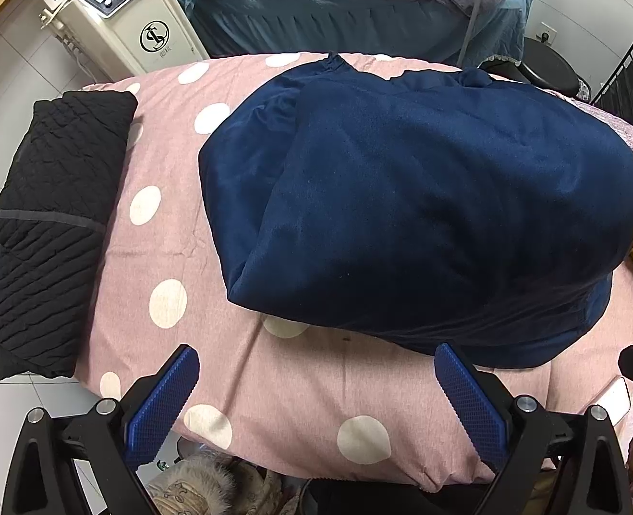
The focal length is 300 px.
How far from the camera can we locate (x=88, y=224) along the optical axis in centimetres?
40.5

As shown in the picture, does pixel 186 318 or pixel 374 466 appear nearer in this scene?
pixel 374 466

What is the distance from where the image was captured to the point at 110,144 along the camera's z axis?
0.44 m

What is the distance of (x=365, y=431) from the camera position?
11.85 inches

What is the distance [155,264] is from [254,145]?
248mm

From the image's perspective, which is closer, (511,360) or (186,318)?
(511,360)

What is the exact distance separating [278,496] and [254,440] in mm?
620

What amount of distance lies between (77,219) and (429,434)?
0.63 m

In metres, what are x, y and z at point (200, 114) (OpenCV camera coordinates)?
(-0.231, -0.283, 0.501)

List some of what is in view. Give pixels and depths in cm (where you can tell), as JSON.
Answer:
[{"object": "black quilted garment", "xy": [49, 229]}, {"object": "pink spotted quilt", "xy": [174, 252], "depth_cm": 42.0}, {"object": "navy garment", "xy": [414, 214]}, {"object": "cream machine", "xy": [126, 17]}]

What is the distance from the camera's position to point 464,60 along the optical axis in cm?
83.2

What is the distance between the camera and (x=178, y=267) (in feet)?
1.34

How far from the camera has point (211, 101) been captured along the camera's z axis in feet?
1.66

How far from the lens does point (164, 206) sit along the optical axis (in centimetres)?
45.0

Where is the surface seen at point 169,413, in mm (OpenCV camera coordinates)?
(-50, 53, 81)

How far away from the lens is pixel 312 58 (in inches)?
19.88

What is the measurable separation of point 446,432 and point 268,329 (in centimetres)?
25.8

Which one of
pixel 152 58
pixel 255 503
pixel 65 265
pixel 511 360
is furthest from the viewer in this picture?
pixel 152 58
